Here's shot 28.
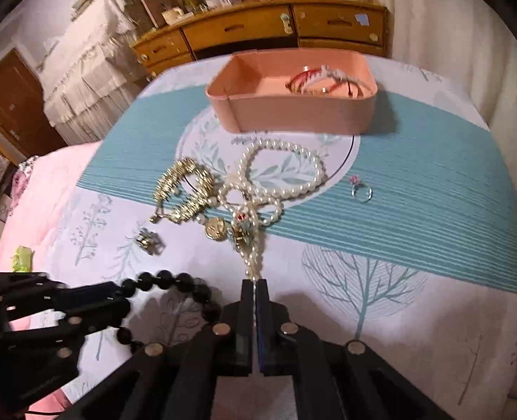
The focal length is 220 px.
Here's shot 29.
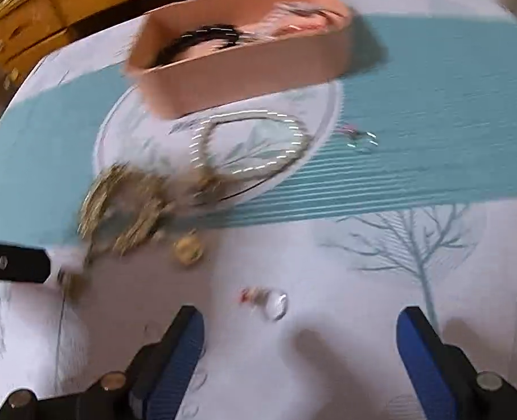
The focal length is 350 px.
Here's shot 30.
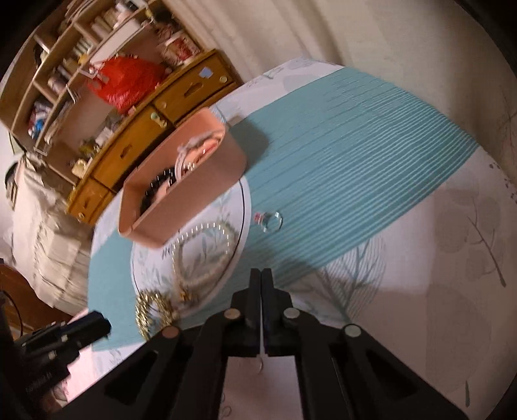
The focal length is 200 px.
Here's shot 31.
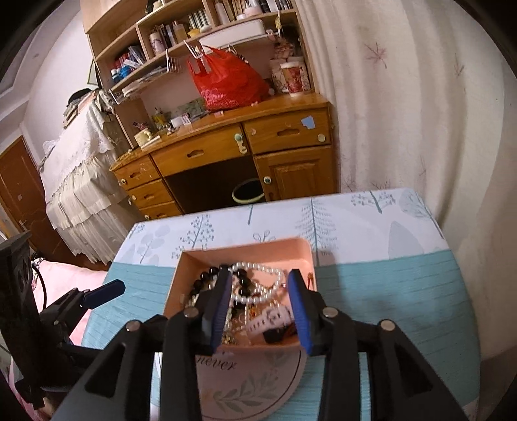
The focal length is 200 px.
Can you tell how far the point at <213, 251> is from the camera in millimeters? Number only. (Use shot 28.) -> 168
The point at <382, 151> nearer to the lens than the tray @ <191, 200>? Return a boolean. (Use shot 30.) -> True
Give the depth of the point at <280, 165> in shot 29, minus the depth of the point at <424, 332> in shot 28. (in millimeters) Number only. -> 112
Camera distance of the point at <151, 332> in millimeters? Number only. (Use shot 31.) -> 68
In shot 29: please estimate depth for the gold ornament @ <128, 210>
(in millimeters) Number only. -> 223
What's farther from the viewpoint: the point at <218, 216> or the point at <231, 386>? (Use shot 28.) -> point at <218, 216>
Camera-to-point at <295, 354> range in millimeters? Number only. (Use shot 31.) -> 176
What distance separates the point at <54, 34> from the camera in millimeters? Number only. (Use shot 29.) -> 861
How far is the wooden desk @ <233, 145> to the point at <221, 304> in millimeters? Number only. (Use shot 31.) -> 787
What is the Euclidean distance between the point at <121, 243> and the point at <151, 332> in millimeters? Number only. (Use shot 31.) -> 1511
